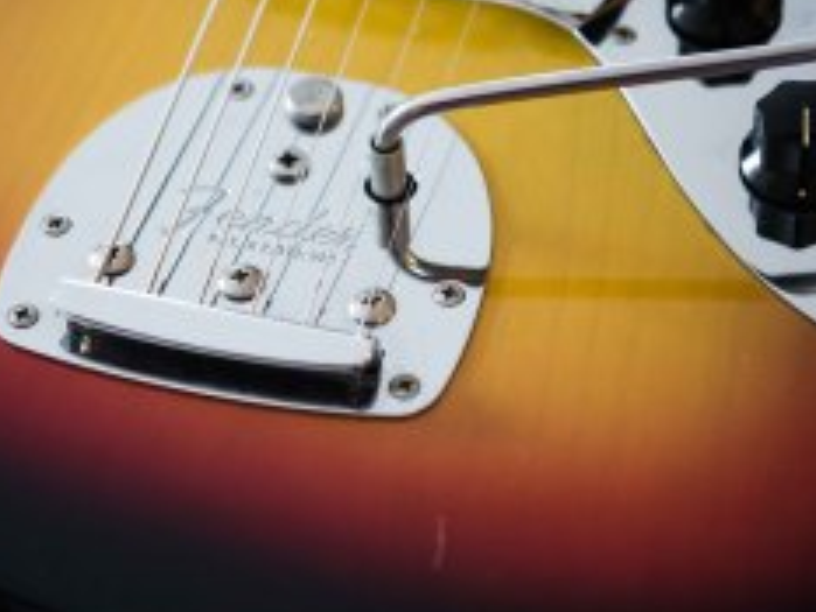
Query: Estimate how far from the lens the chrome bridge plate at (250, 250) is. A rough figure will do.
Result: 51 centimetres
